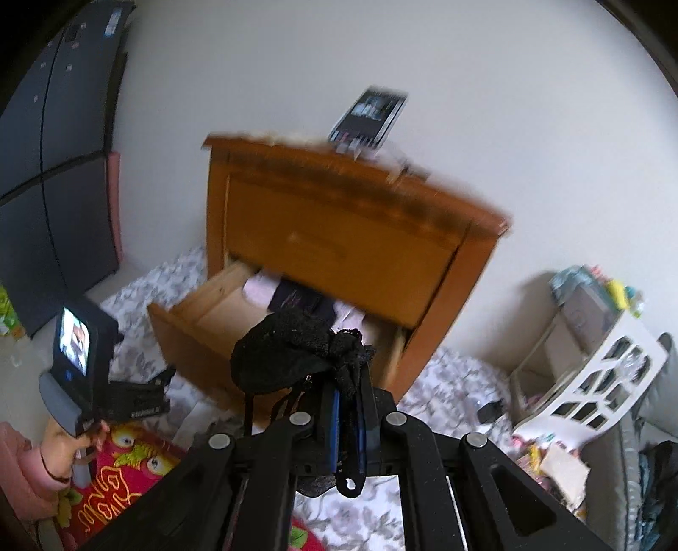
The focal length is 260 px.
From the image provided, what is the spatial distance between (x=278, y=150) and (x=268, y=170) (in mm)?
53

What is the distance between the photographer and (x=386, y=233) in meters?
0.35

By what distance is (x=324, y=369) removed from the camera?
103 mm

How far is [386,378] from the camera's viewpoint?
363 mm

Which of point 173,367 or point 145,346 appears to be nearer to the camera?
point 173,367

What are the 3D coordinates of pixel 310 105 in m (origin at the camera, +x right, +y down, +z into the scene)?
(-0.095, -0.561, 0.599)

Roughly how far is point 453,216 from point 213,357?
35.4cm

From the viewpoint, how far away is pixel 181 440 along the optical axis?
1.251 feet

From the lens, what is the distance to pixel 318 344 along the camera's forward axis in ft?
0.34

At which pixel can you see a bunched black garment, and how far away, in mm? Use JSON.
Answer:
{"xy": [293, 354], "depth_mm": 106}

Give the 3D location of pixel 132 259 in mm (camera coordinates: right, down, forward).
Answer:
(-1444, -269, 1342)

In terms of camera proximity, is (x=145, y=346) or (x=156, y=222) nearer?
(x=145, y=346)

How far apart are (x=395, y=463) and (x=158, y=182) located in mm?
1417

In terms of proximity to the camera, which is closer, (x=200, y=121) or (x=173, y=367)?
(x=173, y=367)

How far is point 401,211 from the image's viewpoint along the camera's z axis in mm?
324

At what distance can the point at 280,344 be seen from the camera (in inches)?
4.25

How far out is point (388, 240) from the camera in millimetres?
352

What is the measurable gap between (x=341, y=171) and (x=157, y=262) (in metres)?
1.45
